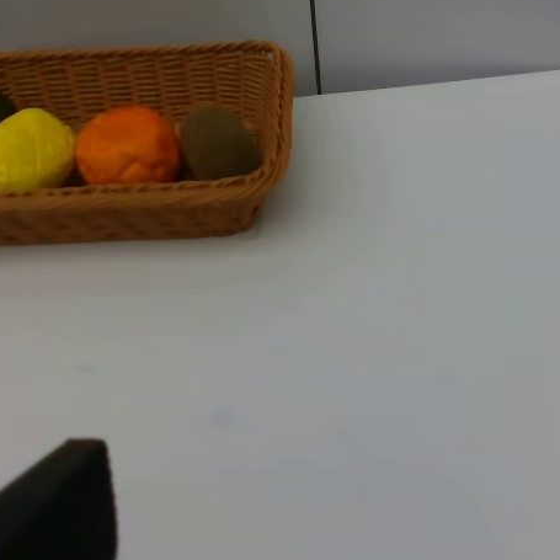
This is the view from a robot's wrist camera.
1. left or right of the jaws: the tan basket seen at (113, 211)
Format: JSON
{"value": "left"}
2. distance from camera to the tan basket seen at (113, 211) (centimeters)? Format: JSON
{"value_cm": 50.9}
